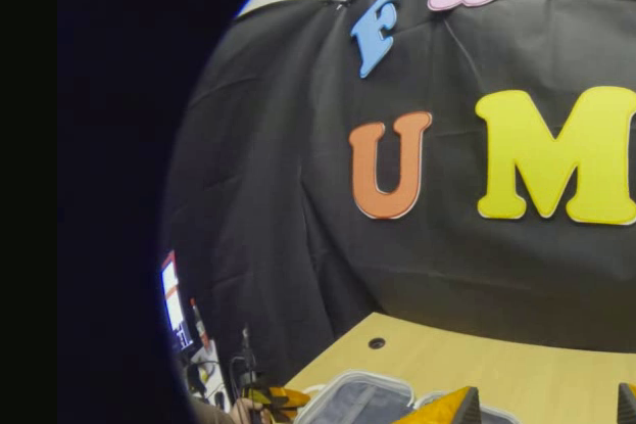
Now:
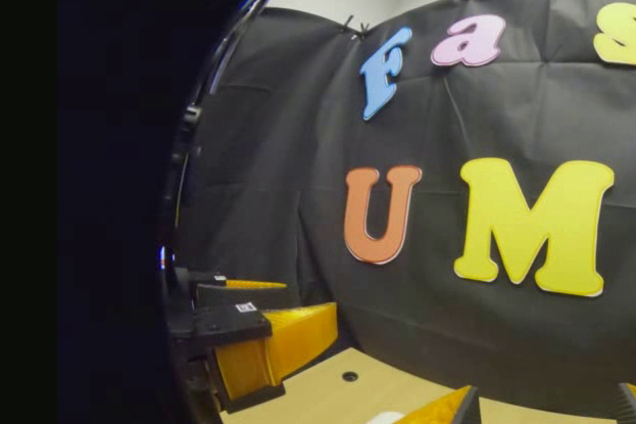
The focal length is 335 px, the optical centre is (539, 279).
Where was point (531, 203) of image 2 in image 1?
[555, 132]
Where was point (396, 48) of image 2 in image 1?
[388, 4]
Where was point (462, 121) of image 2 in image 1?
[471, 58]
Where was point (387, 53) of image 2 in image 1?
[378, 10]
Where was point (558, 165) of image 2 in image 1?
[581, 91]
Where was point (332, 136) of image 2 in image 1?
[328, 102]
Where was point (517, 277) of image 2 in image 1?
[546, 210]
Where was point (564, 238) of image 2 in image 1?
[593, 165]
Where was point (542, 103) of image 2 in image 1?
[555, 36]
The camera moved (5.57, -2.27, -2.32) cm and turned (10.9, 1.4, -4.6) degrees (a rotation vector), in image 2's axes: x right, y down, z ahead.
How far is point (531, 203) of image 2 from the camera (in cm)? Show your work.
Match in image 1: (555, 132)
Lens distortion: too large to triangulate
Estimated depth ≈ 70.6 cm
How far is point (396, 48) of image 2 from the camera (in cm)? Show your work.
Match in image 1: (388, 4)
Lens distortion: too large to triangulate
Estimated depth ≈ 78.3 cm
